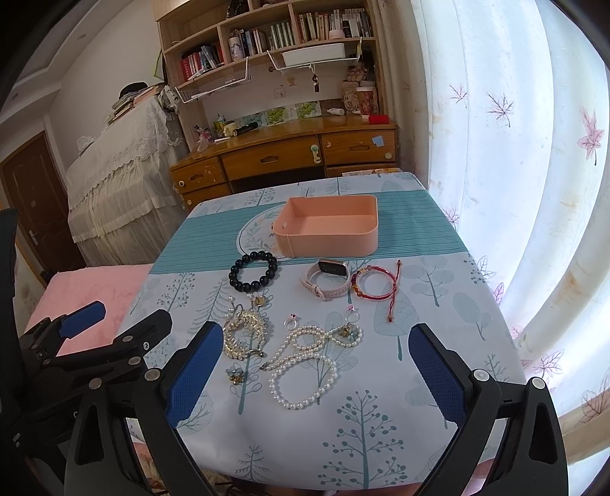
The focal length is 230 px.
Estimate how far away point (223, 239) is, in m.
0.488
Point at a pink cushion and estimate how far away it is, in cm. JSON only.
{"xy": [115, 285], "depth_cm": 65.8}
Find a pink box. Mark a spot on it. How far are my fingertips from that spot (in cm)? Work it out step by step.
Where the fingertips would meet: pixel (317, 327), depth ≈ 12.9 cm
Pink box: pixel (318, 226), depth ≈ 45.2 cm
Ahead = object depth - fingertip depth = 45.2 - 12.9 = 32.3 cm
Right of the fingertips ≈ 0.6 cm
Down from the fingertips ≈ -10.7 cm
Distance = √(ahead² + right² + down²) = √(32.3² + 0.6² + (-10.7)²) = 34.0 cm
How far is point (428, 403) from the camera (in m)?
0.191
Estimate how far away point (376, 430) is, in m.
0.184
